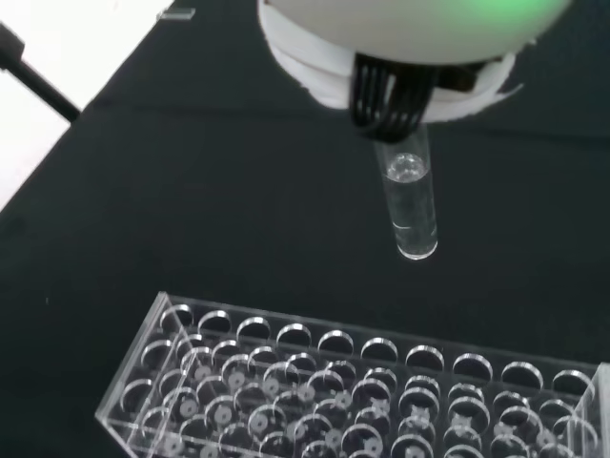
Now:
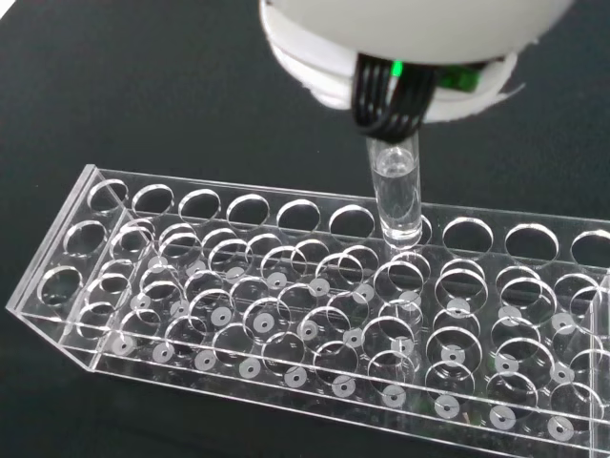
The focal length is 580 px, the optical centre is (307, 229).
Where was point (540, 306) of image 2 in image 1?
[528, 427]
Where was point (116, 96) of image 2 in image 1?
[163, 217]
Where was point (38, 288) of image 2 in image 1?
[121, 399]
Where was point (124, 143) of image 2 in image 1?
[170, 260]
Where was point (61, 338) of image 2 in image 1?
[129, 439]
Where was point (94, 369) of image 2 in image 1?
out of view
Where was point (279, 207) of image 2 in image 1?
[318, 336]
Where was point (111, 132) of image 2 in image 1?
[159, 249]
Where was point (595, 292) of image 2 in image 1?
[572, 416]
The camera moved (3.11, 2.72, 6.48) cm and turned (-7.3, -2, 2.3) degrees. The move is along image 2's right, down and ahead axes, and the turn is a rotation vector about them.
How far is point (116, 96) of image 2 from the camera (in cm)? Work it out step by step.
Same point in image 1: (163, 217)
Lens distortion: small
Without the rotation = (163, 217) rotated by (7.3, 2, -2.3) degrees = (181, 148)
Parallax in x = 181 - 116 = 65 px
Pixels from centre = 181 - 307 = -126 px
Depth = (focal length × move right - pixels from centre × move ahead) / parallax = (580 × 3.11 - (-126) × 6.48) / 65 = (1803.8 - (-816.48)) / 65 = 2620.28 / 65 = 40.3 cm
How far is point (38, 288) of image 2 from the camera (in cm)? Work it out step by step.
Same point in image 1: (121, 399)
Lens distortion: small
Without the rotation = (121, 399) rotated by (7.3, 2, -2.3) degrees = (153, 327)
Parallax in x = 153 - 38 = 115 px
Pixels from centre = 153 - 307 = -154 px
Depth = (focal length × move right - pixels from centre × move ahead) / parallax = (580 × 3.11 - (-154) × 6.48) / 115 = (1803.8 - (-997.92)) / 115 = 2801.72 / 115 = 24.4 cm
